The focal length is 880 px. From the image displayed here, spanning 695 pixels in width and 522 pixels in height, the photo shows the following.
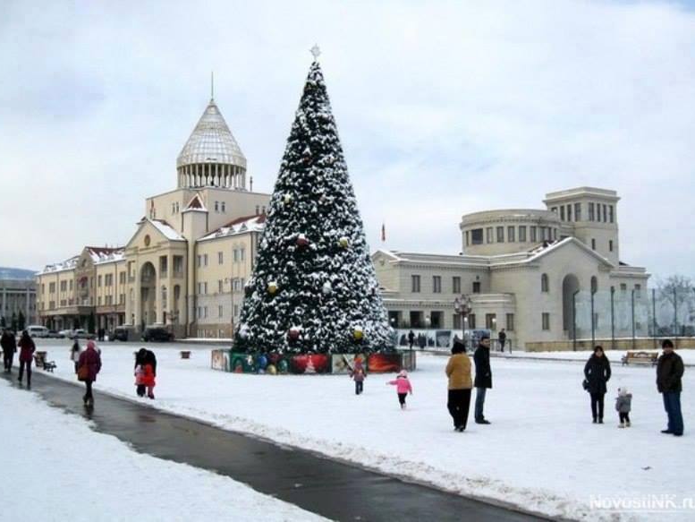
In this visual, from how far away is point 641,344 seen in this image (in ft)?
181

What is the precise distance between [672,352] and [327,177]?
20.8 meters

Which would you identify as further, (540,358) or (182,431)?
(540,358)

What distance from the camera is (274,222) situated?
114 ft

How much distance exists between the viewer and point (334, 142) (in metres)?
35.0

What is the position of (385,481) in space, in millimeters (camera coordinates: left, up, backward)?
(-483, -2765, -11000)

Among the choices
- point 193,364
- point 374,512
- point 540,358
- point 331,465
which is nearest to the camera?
point 374,512

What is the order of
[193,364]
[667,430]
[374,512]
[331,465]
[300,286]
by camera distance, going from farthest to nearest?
[193,364]
[300,286]
[667,430]
[331,465]
[374,512]

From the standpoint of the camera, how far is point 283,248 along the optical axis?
34.1 m

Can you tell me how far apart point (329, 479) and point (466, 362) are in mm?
5135

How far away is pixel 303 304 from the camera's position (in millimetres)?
33624

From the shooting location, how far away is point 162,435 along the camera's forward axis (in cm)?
1540

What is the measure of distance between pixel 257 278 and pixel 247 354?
9.76 feet

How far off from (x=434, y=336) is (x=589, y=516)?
61883mm

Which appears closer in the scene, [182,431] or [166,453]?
[166,453]

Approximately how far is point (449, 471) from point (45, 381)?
2169 centimetres

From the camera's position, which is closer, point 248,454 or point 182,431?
point 248,454

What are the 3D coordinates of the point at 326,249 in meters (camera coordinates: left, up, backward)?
(0.83, 0.45, -33.97)

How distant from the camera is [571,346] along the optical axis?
2345 inches

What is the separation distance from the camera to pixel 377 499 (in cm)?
991

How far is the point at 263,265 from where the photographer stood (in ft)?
113

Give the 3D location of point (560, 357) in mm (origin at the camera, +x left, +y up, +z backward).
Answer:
(-12405, -5629, -51006)

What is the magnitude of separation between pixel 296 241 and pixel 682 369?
67.9ft
